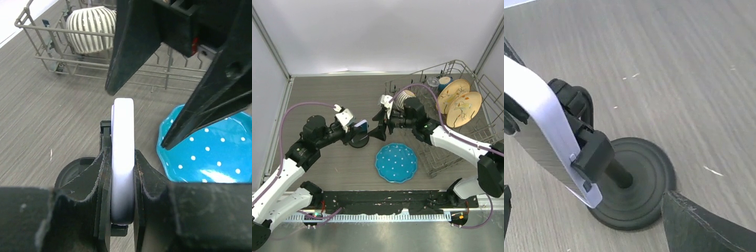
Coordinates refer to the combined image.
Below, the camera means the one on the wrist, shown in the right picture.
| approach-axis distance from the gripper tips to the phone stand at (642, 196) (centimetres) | 11.2 |
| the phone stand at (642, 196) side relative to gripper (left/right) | right |
